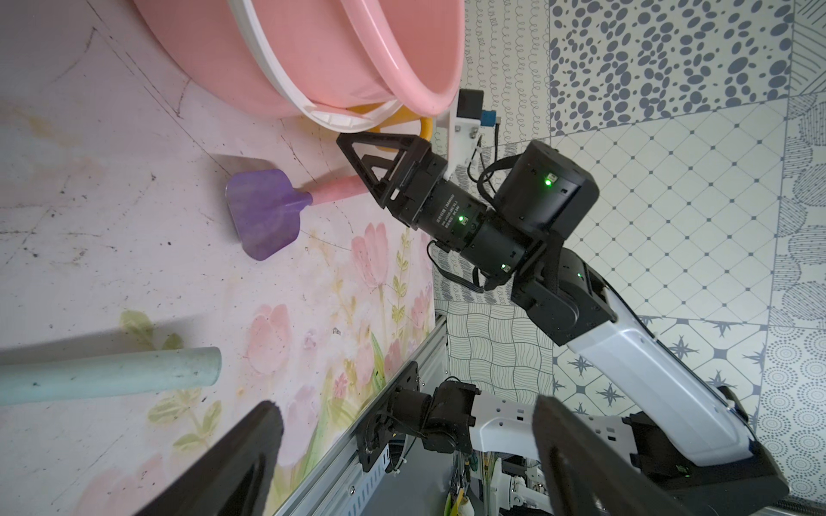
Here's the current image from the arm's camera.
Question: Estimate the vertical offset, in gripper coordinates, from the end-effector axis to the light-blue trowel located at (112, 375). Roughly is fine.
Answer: 5 centimeters down

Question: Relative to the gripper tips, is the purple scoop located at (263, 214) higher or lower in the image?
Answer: higher

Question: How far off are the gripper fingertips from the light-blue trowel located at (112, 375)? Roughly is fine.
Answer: 18 centimeters

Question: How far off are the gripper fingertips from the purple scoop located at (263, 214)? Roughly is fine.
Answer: 24 centimeters

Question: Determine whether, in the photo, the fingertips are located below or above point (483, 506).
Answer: above

